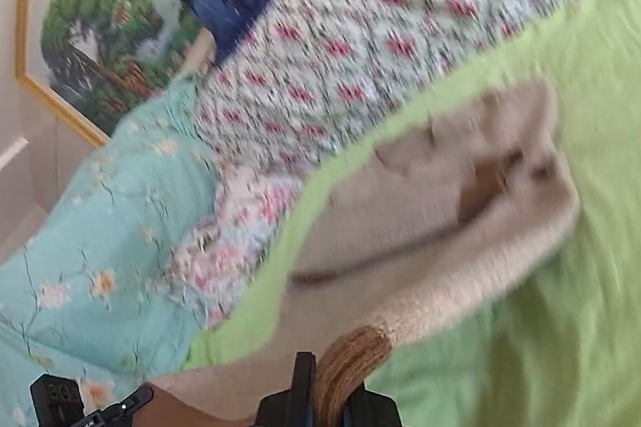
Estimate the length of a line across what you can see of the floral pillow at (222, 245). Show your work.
True size ≈ 38.6 cm
Edge pixels: (188, 307), (263, 173)
Apparent size = sqrt((263 - 188)^2 + (307 - 173)^2) = 154 px
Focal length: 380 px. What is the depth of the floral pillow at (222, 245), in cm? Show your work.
Distance from the camera = focal length * true size / apparent size = 380 * 38.6 / 154 = 95.2 cm
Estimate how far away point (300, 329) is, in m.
0.54
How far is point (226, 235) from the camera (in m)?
0.90
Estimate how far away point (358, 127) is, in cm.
78.5
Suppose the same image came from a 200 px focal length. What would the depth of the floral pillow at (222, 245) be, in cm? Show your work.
Distance from the camera = focal length * true size / apparent size = 200 * 38.6 / 154 = 50.1 cm
